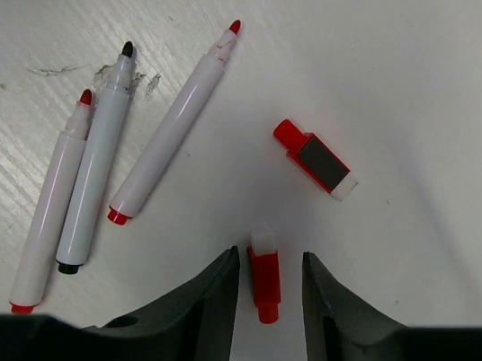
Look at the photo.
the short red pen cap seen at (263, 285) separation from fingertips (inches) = 0.5
